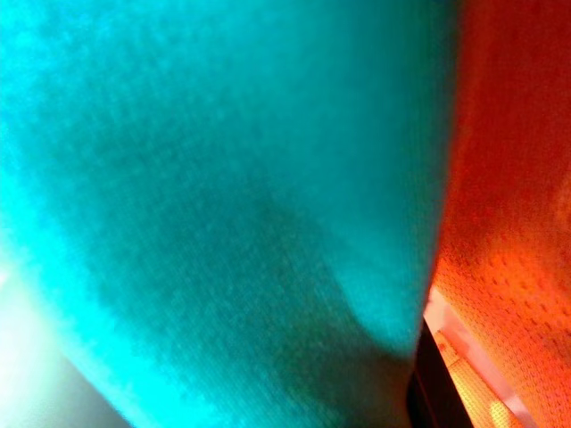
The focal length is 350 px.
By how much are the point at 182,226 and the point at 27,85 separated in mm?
28

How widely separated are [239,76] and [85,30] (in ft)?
0.068

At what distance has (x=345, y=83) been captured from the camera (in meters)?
0.053

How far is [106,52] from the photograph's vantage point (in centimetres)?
3.9

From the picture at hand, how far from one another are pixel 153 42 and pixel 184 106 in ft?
0.036

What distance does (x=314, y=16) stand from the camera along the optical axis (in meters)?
0.042

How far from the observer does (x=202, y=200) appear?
2.19 inches

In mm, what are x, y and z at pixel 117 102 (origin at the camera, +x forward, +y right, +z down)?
(49, -23, -16)

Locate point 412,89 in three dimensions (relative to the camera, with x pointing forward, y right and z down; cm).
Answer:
(5.6, 2.1, -2.0)

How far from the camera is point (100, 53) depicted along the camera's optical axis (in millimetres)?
39

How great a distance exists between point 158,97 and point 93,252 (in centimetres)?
2.5

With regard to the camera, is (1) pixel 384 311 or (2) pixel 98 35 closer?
(2) pixel 98 35

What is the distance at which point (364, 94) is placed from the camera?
0.176 ft

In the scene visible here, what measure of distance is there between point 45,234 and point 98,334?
0.076ft

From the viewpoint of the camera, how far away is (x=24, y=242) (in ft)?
0.120

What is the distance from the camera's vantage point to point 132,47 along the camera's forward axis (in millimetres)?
40

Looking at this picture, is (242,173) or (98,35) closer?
(98,35)

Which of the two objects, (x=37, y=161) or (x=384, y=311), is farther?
(x=384, y=311)

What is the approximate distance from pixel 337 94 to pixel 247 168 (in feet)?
0.059

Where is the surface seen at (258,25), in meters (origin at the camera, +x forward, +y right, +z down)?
(0.043, -0.003, -0.023)

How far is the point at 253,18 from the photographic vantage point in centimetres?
4.1
